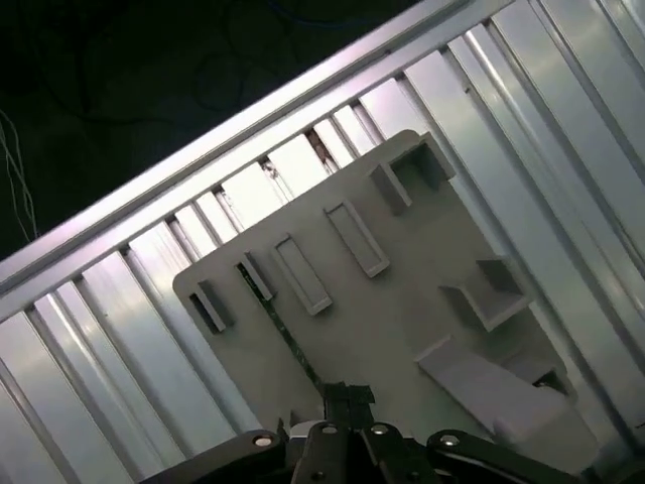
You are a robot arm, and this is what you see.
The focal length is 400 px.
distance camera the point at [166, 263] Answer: around 28.9 centimeters
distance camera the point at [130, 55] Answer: around 110.9 centimeters
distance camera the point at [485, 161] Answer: around 29.7 centimeters
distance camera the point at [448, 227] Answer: around 28.7 centimeters
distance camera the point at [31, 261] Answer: around 28.4 centimeters
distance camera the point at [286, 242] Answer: around 27.4 centimeters
